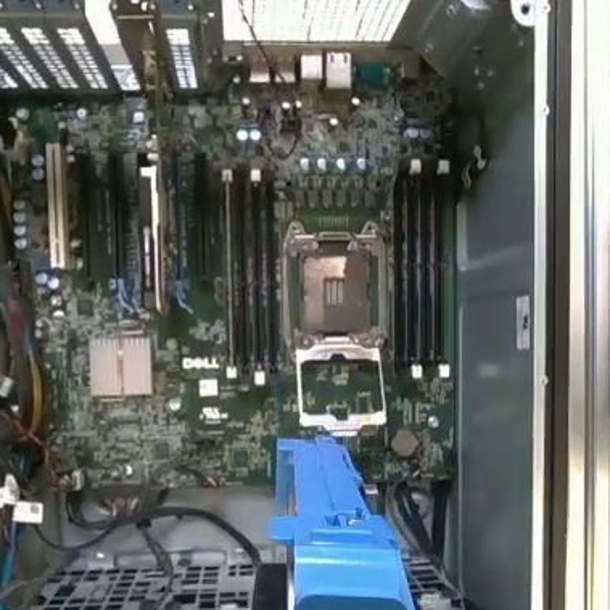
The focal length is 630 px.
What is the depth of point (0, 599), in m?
0.392
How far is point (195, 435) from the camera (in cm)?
47.0
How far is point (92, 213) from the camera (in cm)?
45.0
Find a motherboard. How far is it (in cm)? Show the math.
Location: (237, 250)
Edge pixels: (36, 291), (453, 276)
Size in pixels = √((453 − 36)² + (291 − 276)²) = 417 px
Physical size ≈ 30.3 cm
Depth = focal length × physical size / size in pixels = 630 × 30.3 / 417 = 45.8 cm
